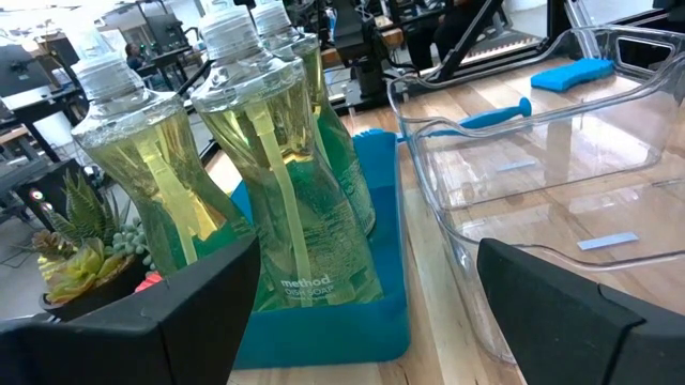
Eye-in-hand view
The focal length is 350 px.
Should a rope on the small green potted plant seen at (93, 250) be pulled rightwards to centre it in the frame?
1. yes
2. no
1.

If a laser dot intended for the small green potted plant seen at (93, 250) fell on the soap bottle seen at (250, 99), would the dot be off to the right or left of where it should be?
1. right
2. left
1.

